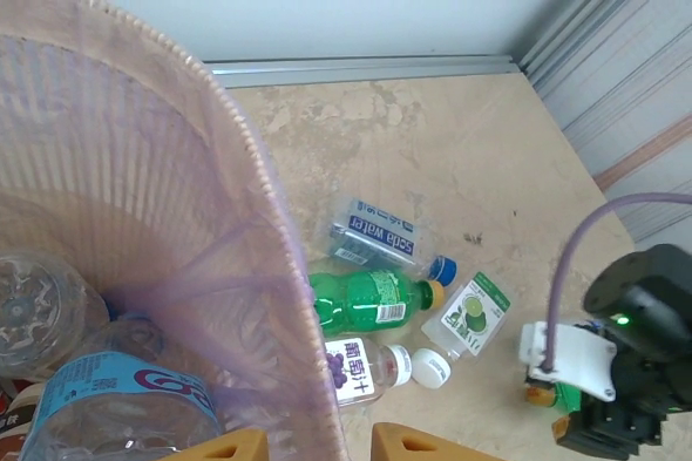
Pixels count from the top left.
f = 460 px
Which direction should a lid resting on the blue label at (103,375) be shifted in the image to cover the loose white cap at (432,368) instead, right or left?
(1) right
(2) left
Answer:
(1) right
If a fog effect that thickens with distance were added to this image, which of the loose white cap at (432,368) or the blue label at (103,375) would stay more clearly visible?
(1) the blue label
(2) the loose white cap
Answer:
(1) the blue label
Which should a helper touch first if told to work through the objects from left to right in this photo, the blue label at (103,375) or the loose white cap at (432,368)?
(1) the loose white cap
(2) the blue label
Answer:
(2) the blue label
